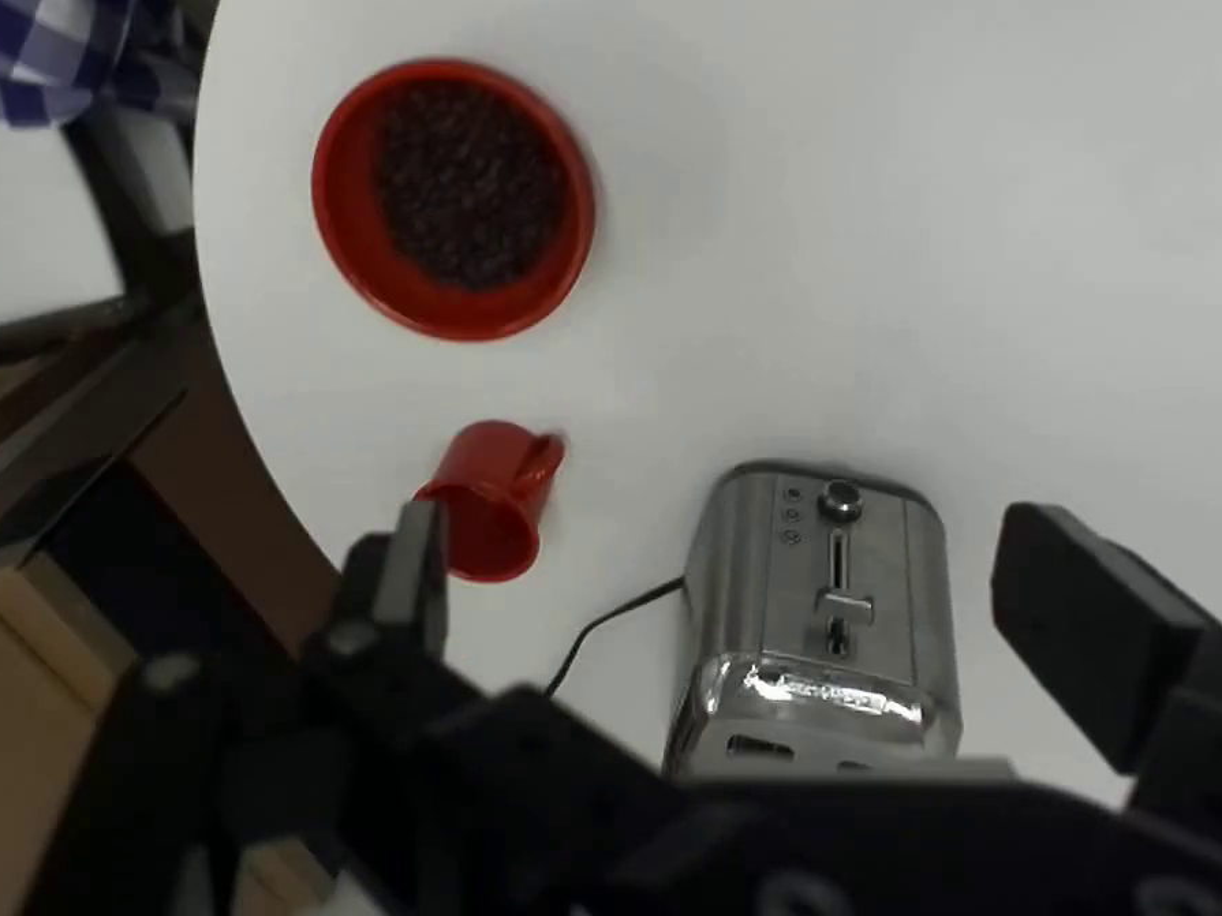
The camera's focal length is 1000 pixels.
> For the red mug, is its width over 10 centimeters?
No
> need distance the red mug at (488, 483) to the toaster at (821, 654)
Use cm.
I'd say 23.8 centimeters.
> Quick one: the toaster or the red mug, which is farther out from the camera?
The red mug, it's more distant.
